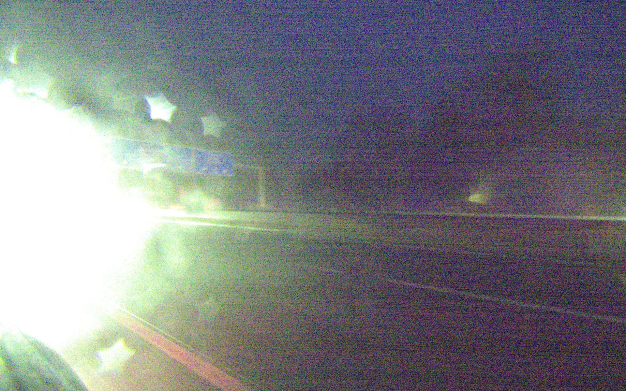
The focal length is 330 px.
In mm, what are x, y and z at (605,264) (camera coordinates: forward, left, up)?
(6830, -6253, -1420)

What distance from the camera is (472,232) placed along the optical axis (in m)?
9.35

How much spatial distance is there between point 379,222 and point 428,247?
2025mm

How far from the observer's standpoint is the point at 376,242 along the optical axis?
10.4 metres

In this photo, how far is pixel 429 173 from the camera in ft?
180

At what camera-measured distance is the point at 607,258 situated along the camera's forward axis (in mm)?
7236

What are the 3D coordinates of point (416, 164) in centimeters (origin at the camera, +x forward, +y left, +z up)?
(5675, -1894, 514)

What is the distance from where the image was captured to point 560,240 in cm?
800

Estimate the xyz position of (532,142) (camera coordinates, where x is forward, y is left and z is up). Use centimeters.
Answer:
(4205, -2901, 654)

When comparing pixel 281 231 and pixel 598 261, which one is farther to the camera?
pixel 281 231

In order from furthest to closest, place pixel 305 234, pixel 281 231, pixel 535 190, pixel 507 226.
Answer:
pixel 535 190, pixel 281 231, pixel 305 234, pixel 507 226

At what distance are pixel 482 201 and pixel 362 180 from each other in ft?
72.7

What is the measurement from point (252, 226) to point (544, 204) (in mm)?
41595

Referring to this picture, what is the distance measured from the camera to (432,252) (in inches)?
361

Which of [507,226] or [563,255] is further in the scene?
[507,226]

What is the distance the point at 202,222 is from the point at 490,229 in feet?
47.6

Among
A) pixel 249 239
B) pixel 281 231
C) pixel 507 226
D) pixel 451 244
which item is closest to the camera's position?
pixel 507 226

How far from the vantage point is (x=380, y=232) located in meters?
11.2

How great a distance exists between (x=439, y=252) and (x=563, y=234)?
2904 millimetres

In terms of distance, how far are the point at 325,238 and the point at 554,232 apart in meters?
6.62

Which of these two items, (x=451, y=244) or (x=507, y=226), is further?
(x=451, y=244)

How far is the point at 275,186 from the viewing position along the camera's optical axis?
66.2 meters

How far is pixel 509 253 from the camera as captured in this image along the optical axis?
8.08m
